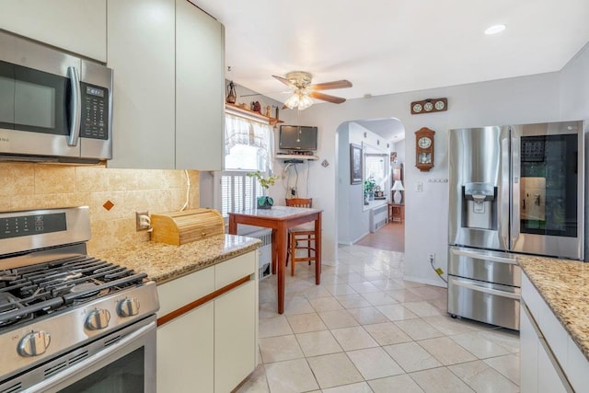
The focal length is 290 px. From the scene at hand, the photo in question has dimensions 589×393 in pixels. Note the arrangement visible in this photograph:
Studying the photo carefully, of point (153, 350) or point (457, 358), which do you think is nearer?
point (153, 350)

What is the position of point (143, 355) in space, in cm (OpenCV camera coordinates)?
(-57, 60, 111)

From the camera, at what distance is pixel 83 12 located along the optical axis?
4.11 ft

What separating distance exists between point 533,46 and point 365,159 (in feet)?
15.2

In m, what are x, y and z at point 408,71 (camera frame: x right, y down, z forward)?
(1.16, -1.28, 2.98)

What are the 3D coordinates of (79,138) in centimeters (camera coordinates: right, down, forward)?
(-88, -24, 120)

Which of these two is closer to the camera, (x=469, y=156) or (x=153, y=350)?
(x=153, y=350)

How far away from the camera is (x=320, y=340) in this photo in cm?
242

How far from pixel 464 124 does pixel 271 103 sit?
8.00 ft

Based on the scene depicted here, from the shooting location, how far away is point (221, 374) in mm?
1616

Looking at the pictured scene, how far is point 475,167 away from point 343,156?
314cm

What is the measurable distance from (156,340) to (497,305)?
2722 millimetres

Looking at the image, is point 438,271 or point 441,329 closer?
point 441,329

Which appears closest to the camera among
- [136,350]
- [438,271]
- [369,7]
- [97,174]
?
[136,350]

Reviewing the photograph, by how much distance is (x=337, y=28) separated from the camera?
2.12 m

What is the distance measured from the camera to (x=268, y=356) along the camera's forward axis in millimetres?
2184

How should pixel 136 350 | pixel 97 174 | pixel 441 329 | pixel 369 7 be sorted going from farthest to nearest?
pixel 441 329
pixel 369 7
pixel 97 174
pixel 136 350

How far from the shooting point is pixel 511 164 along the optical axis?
2486 mm

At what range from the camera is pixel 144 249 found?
5.41 ft

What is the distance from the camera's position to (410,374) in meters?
2.01

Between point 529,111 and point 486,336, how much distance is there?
7.66ft

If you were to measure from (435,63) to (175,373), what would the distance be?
3.15 metres

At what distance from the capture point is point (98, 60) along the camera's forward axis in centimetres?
130
